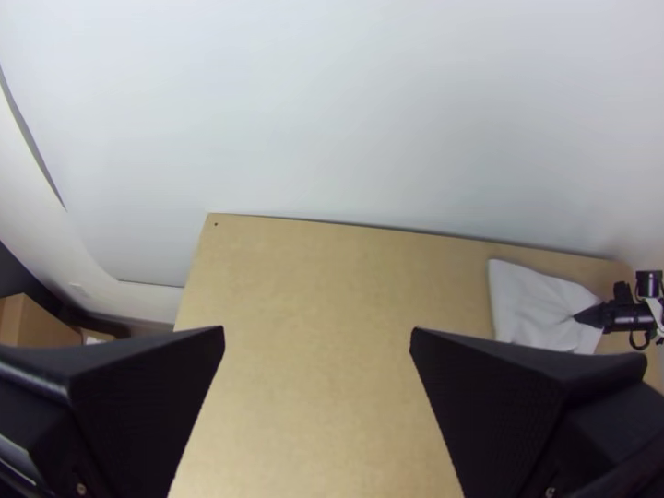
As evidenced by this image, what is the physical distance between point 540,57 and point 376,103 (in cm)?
26.8

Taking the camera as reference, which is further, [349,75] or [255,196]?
[255,196]

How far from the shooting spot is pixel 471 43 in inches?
12.94

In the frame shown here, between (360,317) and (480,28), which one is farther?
(360,317)

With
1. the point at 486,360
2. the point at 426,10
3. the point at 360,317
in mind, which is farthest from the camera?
the point at 360,317

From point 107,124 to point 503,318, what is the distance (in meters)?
0.787

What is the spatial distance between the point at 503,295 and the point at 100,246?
989mm

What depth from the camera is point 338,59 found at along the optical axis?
1.185 feet

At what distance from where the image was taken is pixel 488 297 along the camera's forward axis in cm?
55.8

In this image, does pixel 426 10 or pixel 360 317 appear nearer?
pixel 426 10

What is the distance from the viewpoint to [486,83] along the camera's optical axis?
1.231ft

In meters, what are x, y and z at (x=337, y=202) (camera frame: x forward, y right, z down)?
(0.583, 0.010, -0.086)

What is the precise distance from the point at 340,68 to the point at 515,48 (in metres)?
0.254

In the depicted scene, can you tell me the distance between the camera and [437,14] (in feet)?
0.987

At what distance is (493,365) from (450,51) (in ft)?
1.379

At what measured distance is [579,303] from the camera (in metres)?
0.555

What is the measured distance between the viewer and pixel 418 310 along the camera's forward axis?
1.731 ft

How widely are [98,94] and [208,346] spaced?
19.97 inches

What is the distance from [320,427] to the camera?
1.311 feet

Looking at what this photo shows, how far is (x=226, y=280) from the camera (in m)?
0.517

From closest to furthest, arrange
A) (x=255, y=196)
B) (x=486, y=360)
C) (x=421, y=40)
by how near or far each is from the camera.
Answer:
(x=486, y=360)
(x=421, y=40)
(x=255, y=196)

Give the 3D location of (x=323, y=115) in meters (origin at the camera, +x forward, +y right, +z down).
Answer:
(0.434, -0.011, -0.193)

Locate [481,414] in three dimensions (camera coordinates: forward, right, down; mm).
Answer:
(63, 36, 39)
